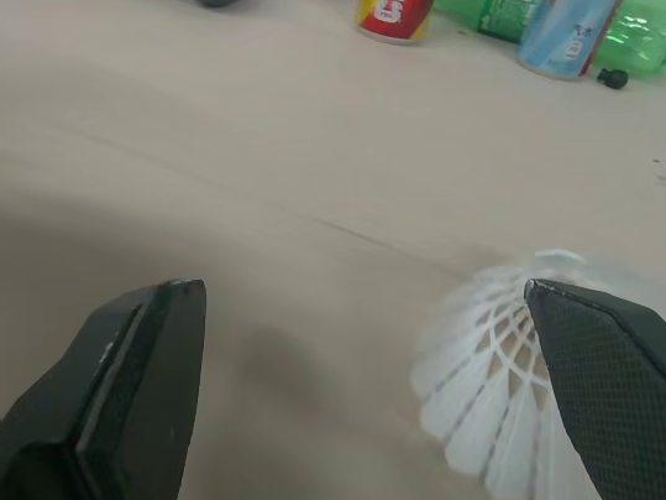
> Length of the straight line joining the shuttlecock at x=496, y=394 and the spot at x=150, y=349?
The distance from the shuttlecock at x=496, y=394 to the spot at x=150, y=349 is 10.2 centimetres.
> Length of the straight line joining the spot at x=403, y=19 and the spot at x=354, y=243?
The distance from the spot at x=403, y=19 to the spot at x=354, y=243 is 26.4 centimetres.
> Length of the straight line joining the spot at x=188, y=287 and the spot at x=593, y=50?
The distance from the spot at x=188, y=287 to the spot at x=593, y=50 is 40.9 centimetres.
